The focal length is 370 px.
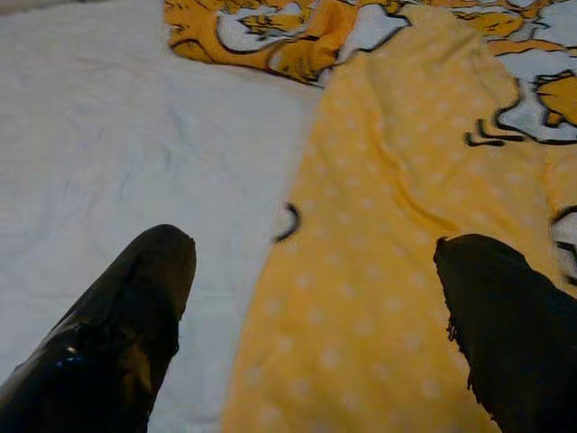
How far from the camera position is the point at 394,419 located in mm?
213

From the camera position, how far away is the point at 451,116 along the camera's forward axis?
338mm

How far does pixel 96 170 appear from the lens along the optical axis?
390 millimetres

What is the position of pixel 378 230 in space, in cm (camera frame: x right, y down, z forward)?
(6.7, 1.3, 27.5)

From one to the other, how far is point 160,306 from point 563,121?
383 mm

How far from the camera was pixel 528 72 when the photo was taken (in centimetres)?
44.8

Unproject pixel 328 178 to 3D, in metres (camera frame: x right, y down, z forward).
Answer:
(0.034, -0.030, 0.316)

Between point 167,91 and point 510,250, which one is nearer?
point 510,250

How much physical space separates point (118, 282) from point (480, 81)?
40.3 centimetres

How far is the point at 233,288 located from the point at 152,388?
0.651 feet

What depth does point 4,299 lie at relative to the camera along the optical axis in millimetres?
277

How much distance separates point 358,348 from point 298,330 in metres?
0.039

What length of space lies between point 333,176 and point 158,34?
59.3 centimetres

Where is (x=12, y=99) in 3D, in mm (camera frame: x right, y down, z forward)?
(-414, -169, 543)

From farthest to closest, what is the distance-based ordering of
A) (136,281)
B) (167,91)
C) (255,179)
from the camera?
(167,91)
(255,179)
(136,281)

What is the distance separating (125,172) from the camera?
383 millimetres

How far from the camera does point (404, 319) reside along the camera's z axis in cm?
23.1

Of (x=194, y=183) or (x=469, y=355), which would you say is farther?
(x=194, y=183)

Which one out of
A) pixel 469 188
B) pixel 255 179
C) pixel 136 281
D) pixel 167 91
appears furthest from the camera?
pixel 167 91

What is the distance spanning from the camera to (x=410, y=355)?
0.222 meters

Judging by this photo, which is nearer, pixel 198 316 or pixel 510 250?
pixel 510 250

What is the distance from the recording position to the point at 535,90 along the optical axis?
1.347 ft

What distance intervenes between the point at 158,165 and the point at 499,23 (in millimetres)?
584
